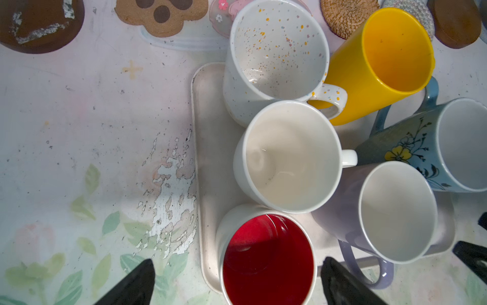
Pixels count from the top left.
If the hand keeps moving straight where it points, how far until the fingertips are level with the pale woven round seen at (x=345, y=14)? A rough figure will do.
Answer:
281 mm
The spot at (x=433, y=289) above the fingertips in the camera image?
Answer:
no
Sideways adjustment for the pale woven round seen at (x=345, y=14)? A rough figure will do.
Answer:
172 mm right
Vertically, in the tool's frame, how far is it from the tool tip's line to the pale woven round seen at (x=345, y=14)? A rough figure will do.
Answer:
161 mm up
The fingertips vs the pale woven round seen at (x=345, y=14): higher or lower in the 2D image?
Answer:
lower
